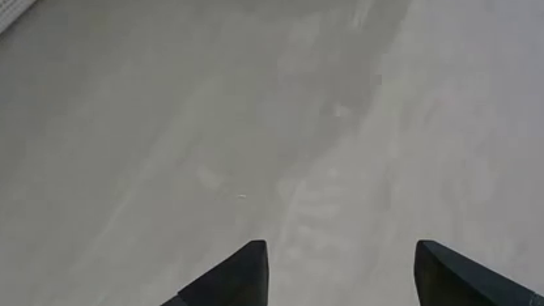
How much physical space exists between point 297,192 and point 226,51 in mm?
105

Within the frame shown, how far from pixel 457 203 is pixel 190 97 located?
14.7 centimetres

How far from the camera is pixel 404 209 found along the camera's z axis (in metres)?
0.182

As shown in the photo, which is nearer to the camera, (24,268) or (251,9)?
(24,268)

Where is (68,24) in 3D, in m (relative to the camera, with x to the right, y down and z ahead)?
(-0.128, -0.081, 0.283)

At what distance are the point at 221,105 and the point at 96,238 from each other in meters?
0.091

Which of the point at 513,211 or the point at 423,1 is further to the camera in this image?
the point at 423,1

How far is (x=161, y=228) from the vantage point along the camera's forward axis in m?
0.192

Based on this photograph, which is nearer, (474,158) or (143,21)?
(474,158)

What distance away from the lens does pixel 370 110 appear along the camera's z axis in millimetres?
216

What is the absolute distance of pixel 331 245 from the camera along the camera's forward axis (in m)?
0.177

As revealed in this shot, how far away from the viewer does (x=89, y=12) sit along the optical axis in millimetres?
290

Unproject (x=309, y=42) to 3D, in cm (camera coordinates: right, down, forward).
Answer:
(2.2, -6.4, 25.1)

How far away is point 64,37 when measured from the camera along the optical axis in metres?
0.276

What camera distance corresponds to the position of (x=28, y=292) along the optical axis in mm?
179

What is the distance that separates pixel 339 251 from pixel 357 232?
0.48 inches

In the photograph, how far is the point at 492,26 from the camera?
241 millimetres

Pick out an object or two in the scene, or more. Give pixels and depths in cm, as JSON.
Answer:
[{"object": "table", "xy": [404, 105], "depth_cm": 21.6}]
